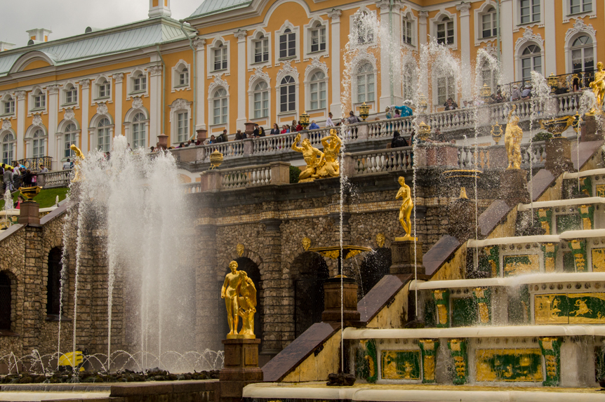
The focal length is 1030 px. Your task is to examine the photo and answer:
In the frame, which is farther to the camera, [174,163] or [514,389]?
[174,163]

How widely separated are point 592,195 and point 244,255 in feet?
32.3

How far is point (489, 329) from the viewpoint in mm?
14938

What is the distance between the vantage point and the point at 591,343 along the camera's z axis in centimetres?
1423

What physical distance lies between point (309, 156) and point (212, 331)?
548 cm

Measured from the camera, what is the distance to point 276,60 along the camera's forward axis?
48.8m

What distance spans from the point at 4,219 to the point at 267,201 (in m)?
11.8

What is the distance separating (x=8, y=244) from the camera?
30.1 meters

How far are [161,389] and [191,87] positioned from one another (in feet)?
118

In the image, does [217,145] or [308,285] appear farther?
[217,145]

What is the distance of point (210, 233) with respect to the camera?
2865 cm

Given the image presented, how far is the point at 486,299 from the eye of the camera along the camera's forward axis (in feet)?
57.4

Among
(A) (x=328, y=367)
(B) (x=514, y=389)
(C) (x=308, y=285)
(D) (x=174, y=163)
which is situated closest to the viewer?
(B) (x=514, y=389)

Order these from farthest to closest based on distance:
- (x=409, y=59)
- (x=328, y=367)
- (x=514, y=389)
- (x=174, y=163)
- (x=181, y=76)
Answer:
(x=181, y=76), (x=409, y=59), (x=174, y=163), (x=328, y=367), (x=514, y=389)

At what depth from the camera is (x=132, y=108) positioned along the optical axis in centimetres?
5648

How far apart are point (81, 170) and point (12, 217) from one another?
14.6 ft

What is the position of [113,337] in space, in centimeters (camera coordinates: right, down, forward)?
(-558, 403, 3038)

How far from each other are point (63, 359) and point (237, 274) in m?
15.0

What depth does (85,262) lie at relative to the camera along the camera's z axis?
31.3 metres

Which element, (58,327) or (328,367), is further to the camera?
(58,327)

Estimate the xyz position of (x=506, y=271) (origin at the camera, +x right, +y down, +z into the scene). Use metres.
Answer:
(3.80, 1.32, 19.18)

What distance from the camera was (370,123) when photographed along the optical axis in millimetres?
34676

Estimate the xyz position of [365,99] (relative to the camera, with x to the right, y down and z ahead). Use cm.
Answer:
(277, -448, 4517)
